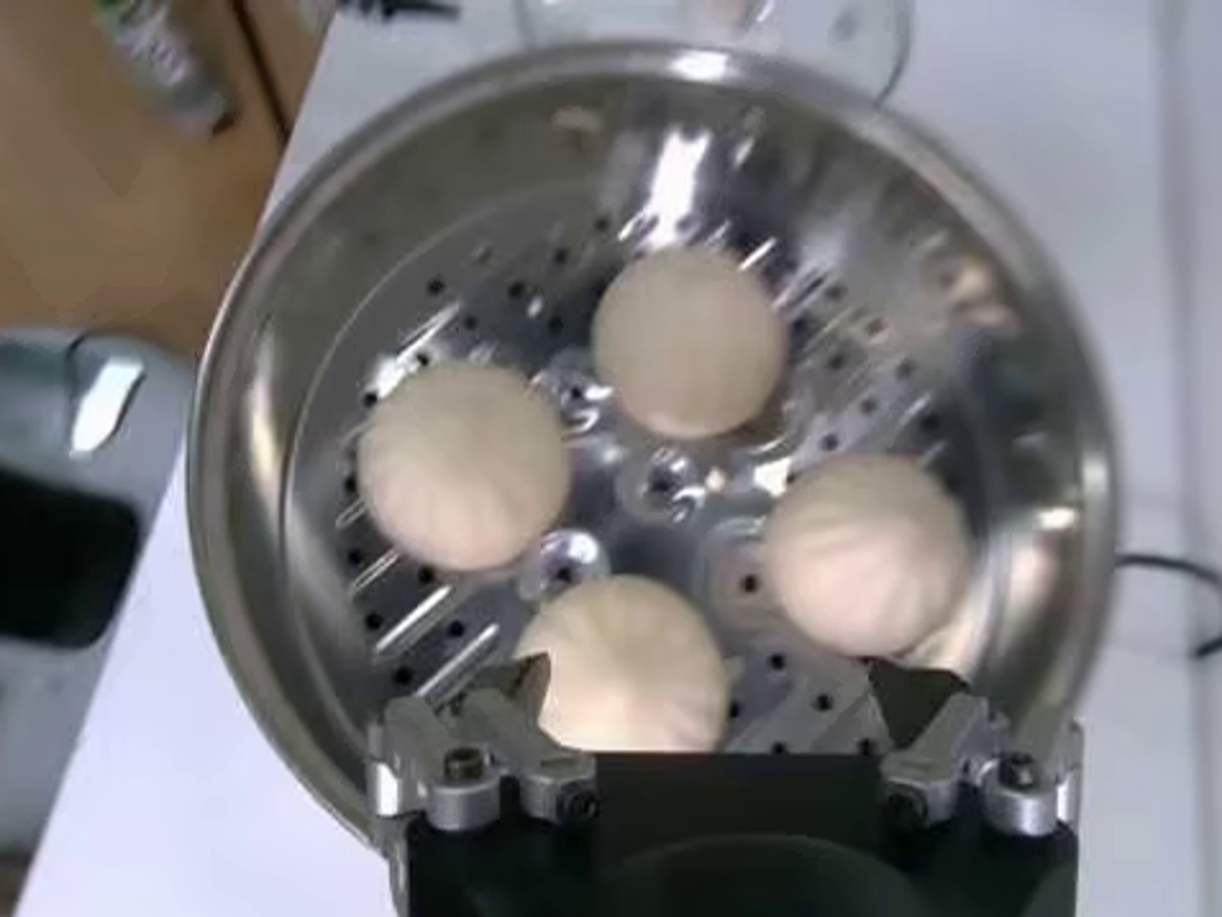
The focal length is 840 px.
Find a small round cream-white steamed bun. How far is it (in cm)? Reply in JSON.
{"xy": [462, 452], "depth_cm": 28.6}
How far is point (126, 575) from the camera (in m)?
0.920
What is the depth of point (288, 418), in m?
0.310
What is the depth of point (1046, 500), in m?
0.288
